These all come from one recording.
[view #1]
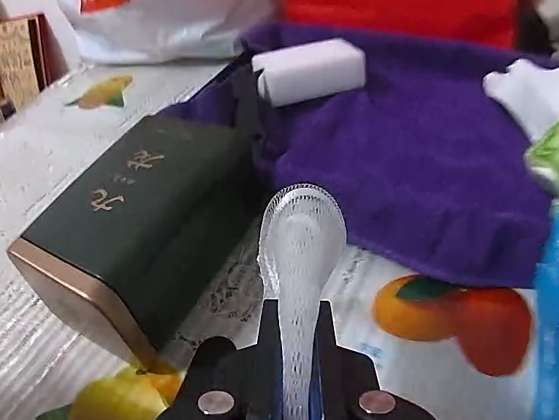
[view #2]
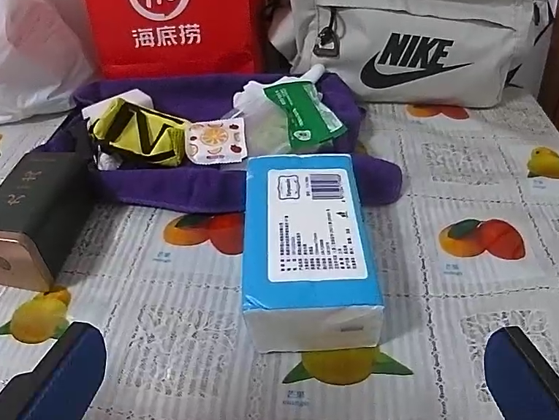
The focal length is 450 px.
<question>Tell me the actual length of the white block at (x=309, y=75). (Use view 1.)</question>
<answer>Approximately 8.7cm.</answer>
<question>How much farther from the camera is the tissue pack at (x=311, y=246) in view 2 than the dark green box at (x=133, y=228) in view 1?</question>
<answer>11.5cm.</answer>
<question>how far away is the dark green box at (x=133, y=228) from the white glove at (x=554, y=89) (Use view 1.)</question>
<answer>Approximately 28.2cm.</answer>
